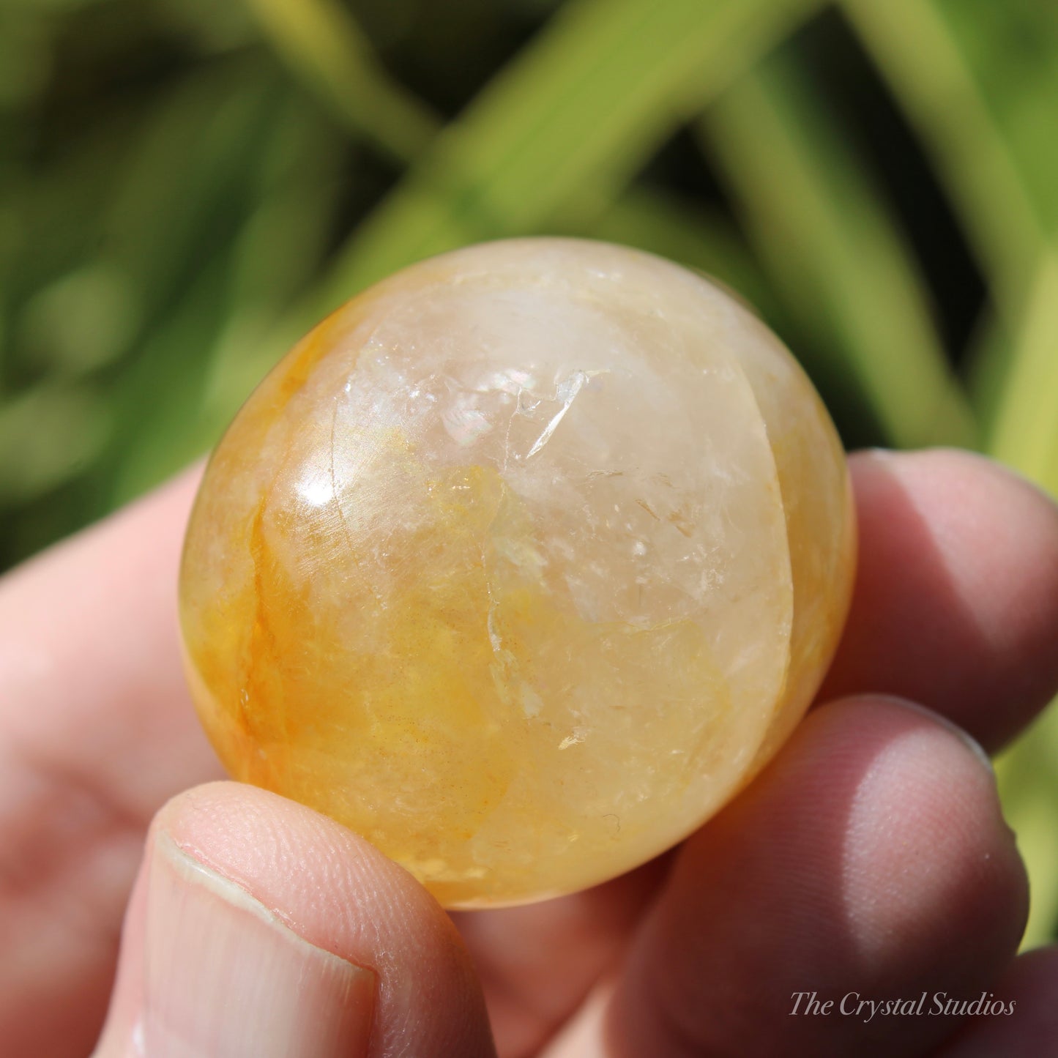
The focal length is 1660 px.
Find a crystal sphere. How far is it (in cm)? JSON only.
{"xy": [518, 566], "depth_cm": 8.2}
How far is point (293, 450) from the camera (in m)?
0.084
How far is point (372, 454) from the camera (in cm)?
8.3
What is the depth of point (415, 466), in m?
0.083
